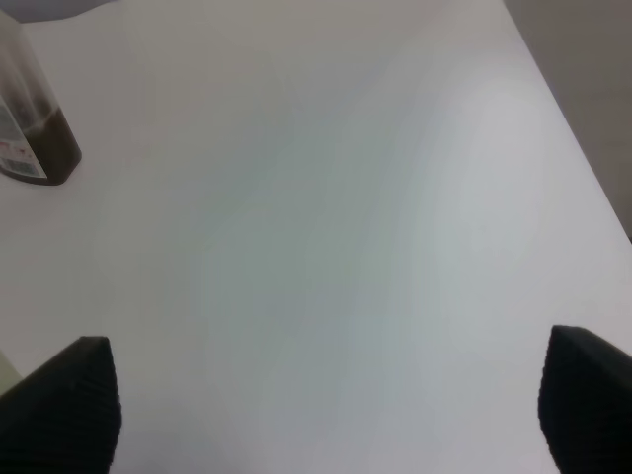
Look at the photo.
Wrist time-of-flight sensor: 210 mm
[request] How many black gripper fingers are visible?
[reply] Two fingers
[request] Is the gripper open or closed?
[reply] Open
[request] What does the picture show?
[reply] A mostly bare, pale tabletop with a clear container of dark brown contents at the upper left and two black gripper fingers at the lower corners.
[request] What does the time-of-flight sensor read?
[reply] The time-of-flight sensor reads 210 mm.
[request] Which sits closer to the camera, pixel <162, 404> or the point @ <30, 110>, in this frame?
[reply] Pixel <162, 404>.
[request] Which of pixel <233, 305> and pixel <243, 146> is at the greater distance from the camera?
[reply] Pixel <243, 146> lies farther out.
